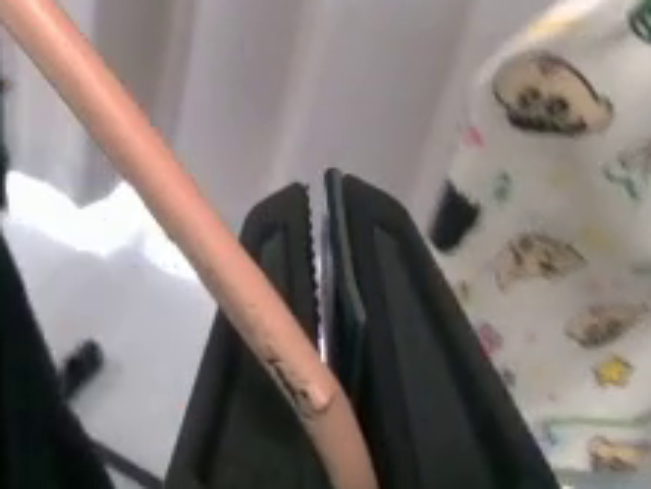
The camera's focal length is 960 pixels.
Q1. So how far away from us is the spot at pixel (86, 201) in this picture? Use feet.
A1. 4.7

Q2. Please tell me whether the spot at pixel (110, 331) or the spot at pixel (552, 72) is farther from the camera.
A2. spot at pixel (110, 331)

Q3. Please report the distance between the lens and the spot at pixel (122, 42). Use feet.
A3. 4.1

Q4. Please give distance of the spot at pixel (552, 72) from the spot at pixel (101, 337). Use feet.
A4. 3.4

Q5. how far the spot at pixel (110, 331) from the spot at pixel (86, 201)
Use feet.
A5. 0.7

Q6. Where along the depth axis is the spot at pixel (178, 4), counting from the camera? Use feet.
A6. 3.8

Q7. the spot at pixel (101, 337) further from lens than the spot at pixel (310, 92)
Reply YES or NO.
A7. YES.

